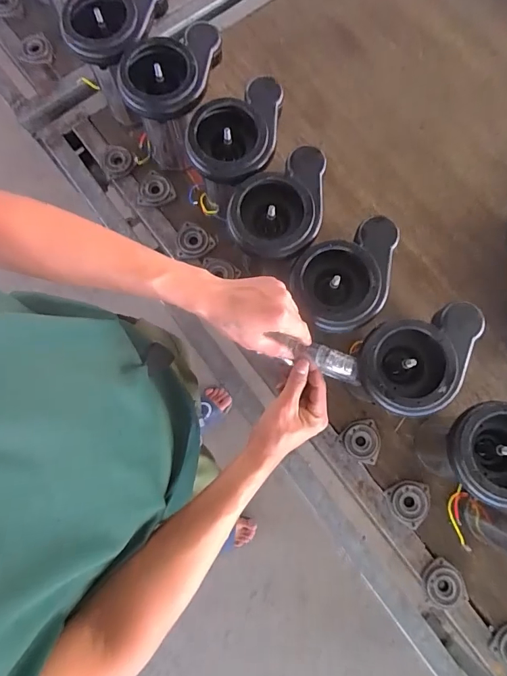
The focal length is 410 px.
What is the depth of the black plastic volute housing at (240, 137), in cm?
58.7
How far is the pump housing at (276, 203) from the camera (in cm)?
56.6
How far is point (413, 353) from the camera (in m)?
0.495
